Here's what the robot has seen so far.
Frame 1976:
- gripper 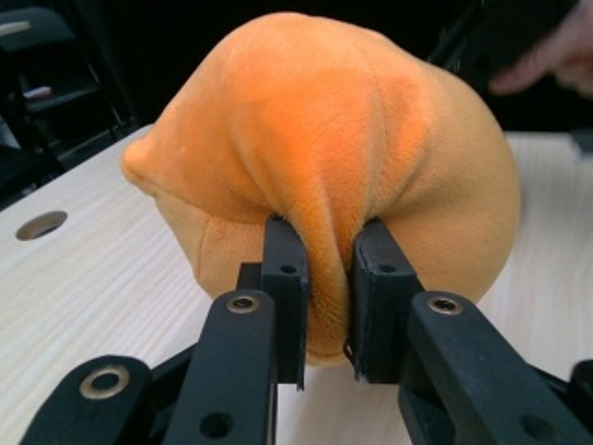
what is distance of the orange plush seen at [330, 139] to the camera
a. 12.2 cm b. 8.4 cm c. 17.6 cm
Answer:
b
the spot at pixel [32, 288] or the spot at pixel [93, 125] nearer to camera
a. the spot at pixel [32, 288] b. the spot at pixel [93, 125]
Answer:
a
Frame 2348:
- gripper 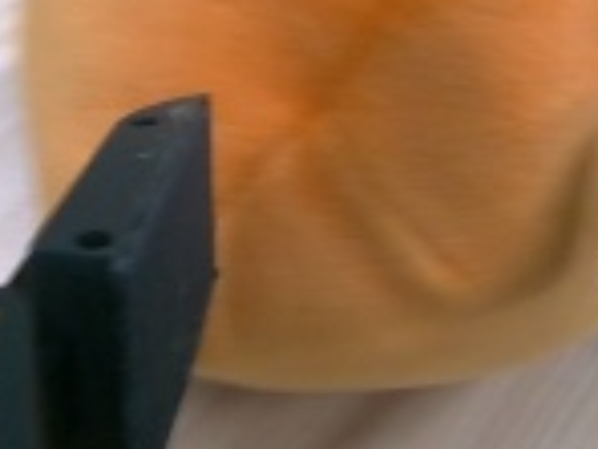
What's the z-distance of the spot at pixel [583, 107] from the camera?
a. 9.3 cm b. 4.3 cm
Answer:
a
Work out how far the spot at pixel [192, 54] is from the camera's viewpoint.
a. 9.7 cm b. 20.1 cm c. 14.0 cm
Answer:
a
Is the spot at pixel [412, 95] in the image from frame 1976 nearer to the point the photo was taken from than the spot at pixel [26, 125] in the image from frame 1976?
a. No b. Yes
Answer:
b
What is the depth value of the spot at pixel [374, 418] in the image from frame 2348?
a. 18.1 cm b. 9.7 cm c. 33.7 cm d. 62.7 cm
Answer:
a
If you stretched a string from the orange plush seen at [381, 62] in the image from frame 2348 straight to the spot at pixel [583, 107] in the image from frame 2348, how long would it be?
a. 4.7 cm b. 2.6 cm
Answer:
b
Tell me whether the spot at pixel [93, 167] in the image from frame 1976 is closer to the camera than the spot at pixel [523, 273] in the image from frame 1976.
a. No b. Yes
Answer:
a
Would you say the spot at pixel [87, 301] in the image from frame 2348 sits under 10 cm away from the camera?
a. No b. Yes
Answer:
b
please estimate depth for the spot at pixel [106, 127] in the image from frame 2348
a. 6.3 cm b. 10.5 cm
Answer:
b
